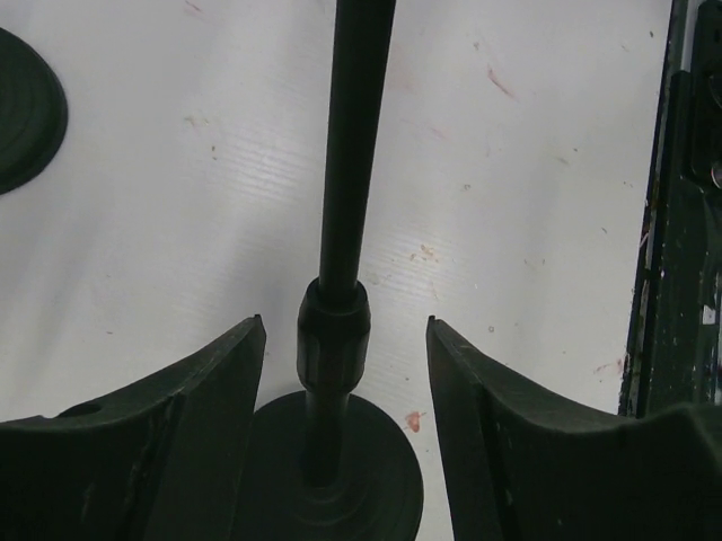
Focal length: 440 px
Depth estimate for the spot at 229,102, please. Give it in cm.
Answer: approx. 29.7 cm
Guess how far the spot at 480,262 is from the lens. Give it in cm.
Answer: approx. 32.4 cm
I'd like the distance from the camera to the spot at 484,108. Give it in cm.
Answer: approx. 34.9 cm
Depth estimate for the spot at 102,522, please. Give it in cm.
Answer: approx. 6.2 cm
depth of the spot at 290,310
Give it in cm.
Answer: approx. 28.3 cm
